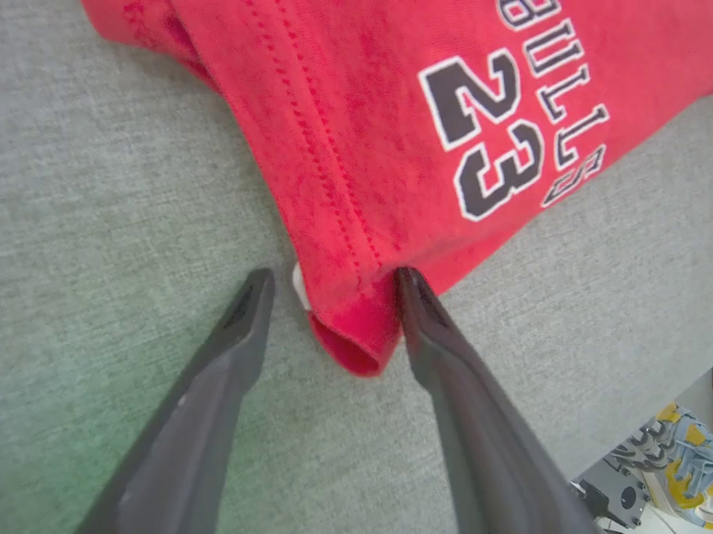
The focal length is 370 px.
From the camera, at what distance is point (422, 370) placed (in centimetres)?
8.4

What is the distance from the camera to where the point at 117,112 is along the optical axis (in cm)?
8.2

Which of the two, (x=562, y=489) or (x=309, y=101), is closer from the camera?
(x=562, y=489)

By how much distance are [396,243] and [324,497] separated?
3.14 inches

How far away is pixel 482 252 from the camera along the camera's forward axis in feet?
0.39

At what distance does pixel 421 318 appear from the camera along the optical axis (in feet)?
0.29

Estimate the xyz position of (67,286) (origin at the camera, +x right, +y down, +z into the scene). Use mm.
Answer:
(-69, 5, 80)

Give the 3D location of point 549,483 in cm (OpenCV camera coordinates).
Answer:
(2.9, 3.2, 5.7)

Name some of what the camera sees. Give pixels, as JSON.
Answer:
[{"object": "red jersey", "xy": [353, 333]}]

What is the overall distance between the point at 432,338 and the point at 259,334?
39 millimetres

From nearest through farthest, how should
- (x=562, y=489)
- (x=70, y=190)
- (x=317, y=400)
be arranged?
(x=562, y=489) → (x=70, y=190) → (x=317, y=400)

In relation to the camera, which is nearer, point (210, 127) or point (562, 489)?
point (562, 489)

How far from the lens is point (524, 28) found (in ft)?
0.37

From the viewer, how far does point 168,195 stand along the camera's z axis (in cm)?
8.8

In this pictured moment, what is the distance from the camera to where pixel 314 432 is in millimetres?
109

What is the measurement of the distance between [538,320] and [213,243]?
0.12m

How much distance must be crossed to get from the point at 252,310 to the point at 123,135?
54 mm

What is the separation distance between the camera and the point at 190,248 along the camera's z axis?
91 mm
